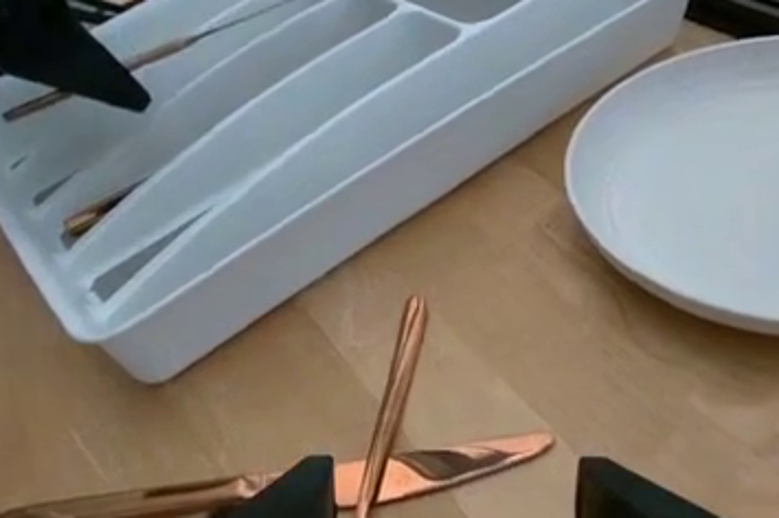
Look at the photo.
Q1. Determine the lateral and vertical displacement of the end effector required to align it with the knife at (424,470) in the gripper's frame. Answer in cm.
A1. Move the gripper 0.1 cm right and 8.0 cm down.

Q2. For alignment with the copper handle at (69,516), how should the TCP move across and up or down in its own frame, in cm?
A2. You'd move 14.5 cm left and 10.8 cm down.

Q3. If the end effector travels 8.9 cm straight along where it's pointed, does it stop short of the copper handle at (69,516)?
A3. yes

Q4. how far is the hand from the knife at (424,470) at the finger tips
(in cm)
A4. Approximately 16.4 cm.

